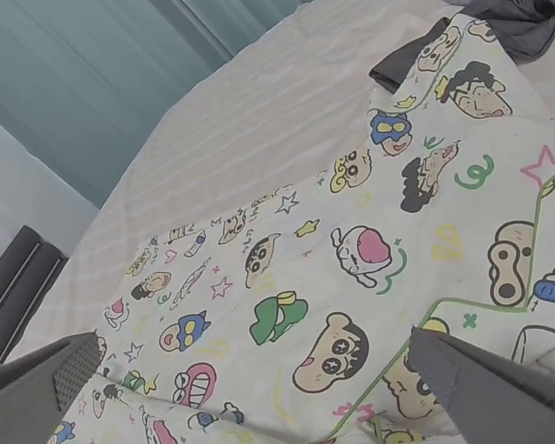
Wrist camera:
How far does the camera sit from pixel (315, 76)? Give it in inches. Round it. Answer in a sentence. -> Pixel (315, 76) sits 20 in from the camera.
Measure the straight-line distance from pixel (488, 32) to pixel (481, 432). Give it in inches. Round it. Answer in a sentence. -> The segment joining pixel (488, 32) and pixel (481, 432) has a length of 10 in.
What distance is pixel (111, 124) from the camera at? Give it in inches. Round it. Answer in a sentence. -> In camera coordinates, pixel (111, 124) has a depth of 70 in.
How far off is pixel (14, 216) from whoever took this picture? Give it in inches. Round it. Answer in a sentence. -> The distance from the camera to pixel (14, 216) comes out to 72 in.
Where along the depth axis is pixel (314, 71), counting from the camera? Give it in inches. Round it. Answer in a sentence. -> The depth of pixel (314, 71) is 21 in.
